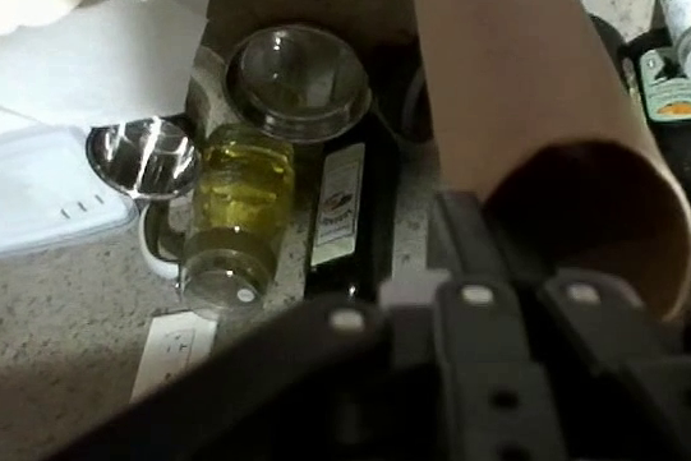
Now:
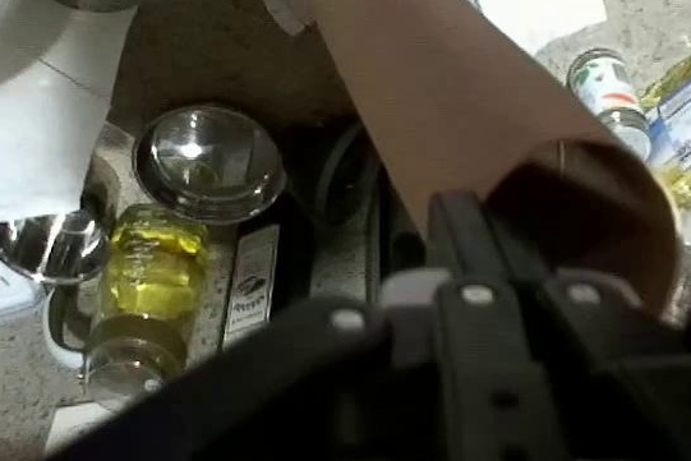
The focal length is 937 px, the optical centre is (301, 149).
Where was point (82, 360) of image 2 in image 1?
[177, 271]
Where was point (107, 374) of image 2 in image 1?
[202, 284]
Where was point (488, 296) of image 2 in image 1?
on the gripper
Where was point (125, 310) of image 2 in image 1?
[217, 224]
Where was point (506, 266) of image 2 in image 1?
on the gripper
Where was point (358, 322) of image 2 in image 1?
on the gripper
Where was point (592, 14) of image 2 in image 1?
out of view
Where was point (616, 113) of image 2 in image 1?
out of view
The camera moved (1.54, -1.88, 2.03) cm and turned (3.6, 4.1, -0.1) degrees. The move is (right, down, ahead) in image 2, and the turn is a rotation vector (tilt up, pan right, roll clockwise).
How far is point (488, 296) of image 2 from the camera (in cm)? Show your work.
Same point in image 1: it moves with the camera, so can't triangulate
Depth ≈ 12.7 cm
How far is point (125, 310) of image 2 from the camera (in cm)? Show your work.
Same point in image 1: (217, 224)
Lens distortion: small
With the camera's turn undone = (217, 224) rotated by (-3.6, -4.1, 0.1) degrees = (148, 284)
Parallax in y = 284 - 310 = -26 px
Pixels from centre = 284 - 149 = 135 px
Depth = (focal length * move down - pixels from centre * move ahead) / parallax = (937 * (-1.88) - 135 * 2.03) / (-26) = (-1761.56 - 274.05) / (-26) = -2035.61 / (-26) = 78.3 cm
